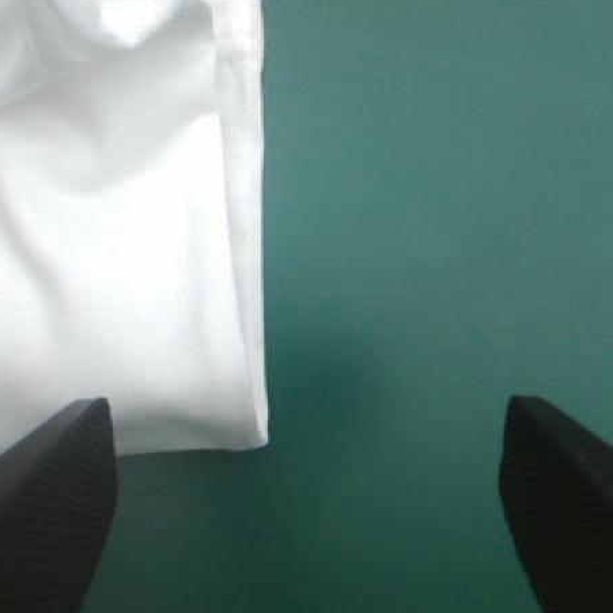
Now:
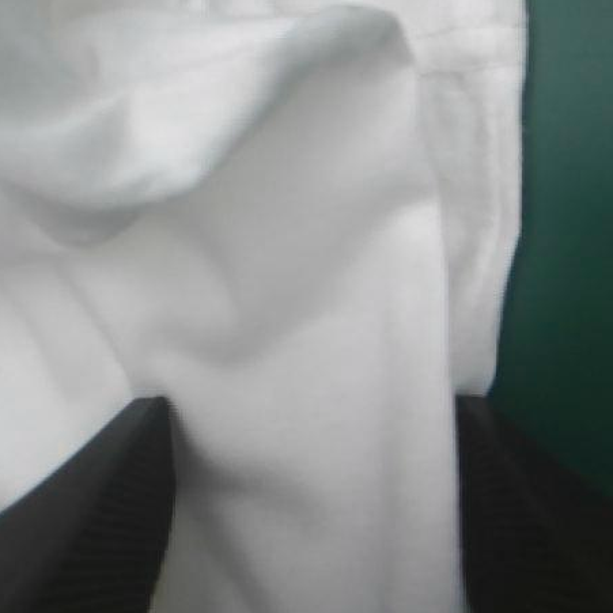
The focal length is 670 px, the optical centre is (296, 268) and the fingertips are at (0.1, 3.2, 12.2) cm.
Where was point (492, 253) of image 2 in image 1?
[249, 157]
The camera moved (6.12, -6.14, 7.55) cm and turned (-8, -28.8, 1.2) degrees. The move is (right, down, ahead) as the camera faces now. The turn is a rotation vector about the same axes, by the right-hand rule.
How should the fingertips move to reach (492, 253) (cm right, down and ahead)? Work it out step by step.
Same point in image 1: (249, 157)
Lens distortion: small
Without the rotation = (249, 157) rotated by (8, 28.8, -1.2) degrees = (607, 37)
Disparity in y = 37 - 253 = -216 px
Pixels from centre = 37 - 268 = -231 px
Depth = (focal length × move down - pixels from centre × move ahead) / disparity = (670 × (-6.14) - (-231) × 7.55) / (-216) = (-4113.8 - (-1744.05)) / (-216) = -2369.75 / (-216) = 11.0 cm
Right of the camera = (x - centre x) × depth / focal length = (492 - 296) × 11.0 / 670 = 3.2 cm
Down from the camera = (y - centre y) × depth / focal length = (253 - 268) × 11.0 / 670 = -0.2 cm
Offset = (right, down, depth) - fingertips = (3.2, -0.2, 11.0) - (0.1, 3.2, 12.2) = (3.1, -3.4, -1.2) cm
Between the fingers? no
